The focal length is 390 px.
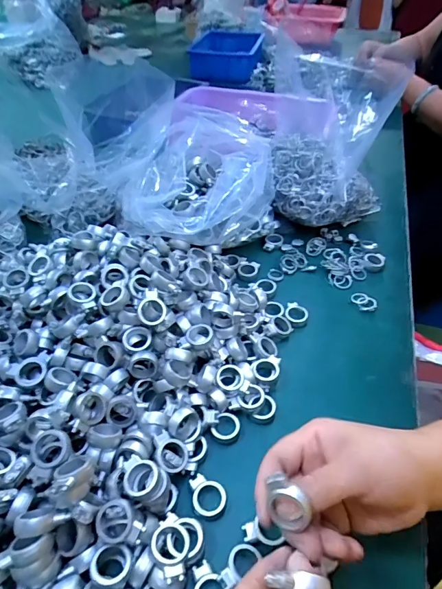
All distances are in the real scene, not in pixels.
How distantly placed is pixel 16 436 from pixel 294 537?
0.731ft

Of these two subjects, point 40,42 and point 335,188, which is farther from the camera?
point 40,42

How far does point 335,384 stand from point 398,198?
372mm

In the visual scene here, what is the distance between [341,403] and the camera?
1.223 ft

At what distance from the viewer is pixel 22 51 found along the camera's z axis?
983 mm

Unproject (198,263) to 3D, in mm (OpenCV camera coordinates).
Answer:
(-25, -33, 413)

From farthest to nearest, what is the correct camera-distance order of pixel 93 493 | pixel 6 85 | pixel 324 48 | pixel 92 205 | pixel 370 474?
1. pixel 324 48
2. pixel 6 85
3. pixel 92 205
4. pixel 93 493
5. pixel 370 474

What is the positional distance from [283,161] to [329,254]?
143 mm

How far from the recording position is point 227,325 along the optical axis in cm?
39.4

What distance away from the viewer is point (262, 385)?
370 mm

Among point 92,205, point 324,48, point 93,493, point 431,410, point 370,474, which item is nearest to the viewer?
point 370,474

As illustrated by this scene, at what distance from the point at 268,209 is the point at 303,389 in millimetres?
271

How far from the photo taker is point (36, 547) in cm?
24.2

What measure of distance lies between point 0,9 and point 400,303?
1.23 metres

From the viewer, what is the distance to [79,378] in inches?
13.64

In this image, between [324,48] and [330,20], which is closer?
[330,20]

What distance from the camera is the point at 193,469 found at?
31.9 cm

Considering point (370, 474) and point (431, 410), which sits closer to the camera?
point (370, 474)

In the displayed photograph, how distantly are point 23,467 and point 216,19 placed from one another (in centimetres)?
129.2

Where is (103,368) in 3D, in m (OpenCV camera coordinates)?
(-0.103, 0.065, 0.339)

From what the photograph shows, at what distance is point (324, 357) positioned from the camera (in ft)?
1.32

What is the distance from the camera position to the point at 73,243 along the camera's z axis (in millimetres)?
396

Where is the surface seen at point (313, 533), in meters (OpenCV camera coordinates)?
(0.054, 0.139, 0.225)
